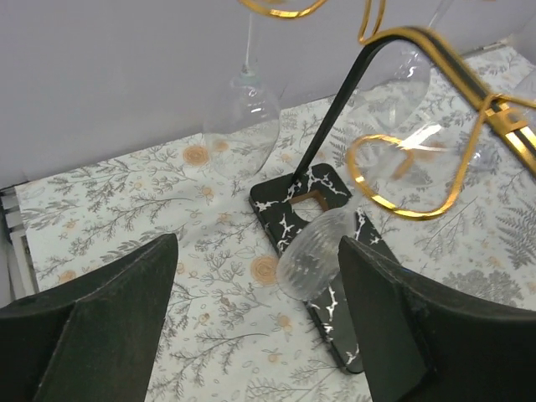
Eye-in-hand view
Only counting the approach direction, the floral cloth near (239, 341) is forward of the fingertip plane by 4 cm.
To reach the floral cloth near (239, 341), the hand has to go left.
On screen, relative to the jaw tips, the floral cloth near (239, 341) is lower.
